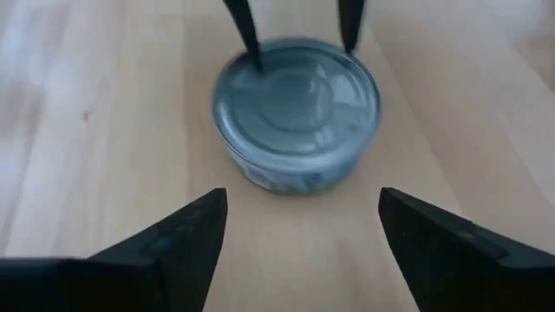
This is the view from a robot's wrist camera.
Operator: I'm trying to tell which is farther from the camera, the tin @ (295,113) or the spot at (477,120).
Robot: The spot at (477,120).
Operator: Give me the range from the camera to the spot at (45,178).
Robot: 16.9 centimeters.
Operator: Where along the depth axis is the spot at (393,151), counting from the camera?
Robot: 16.9 centimeters.
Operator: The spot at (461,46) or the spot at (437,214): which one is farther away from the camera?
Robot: The spot at (461,46).
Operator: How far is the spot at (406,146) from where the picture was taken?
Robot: 17.1 centimeters.
